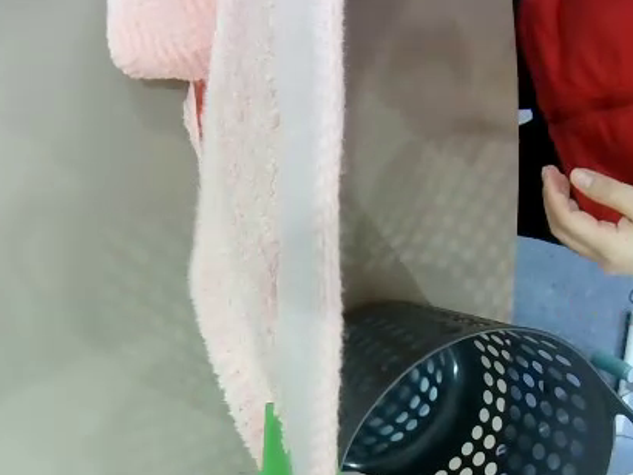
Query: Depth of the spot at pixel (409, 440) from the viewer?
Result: 57.9 cm
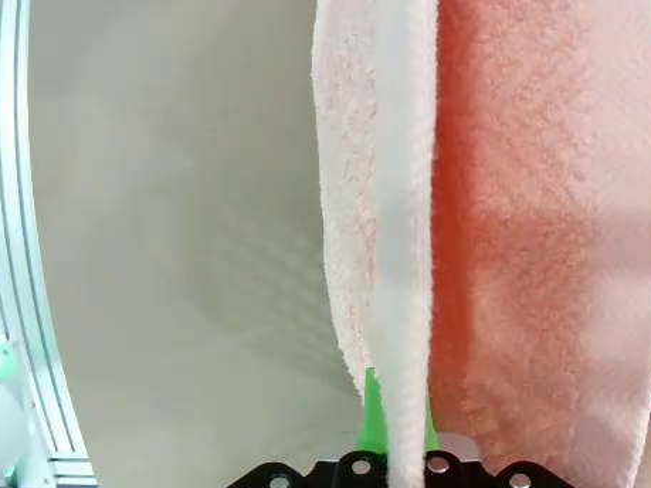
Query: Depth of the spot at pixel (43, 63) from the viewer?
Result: 43.7 cm
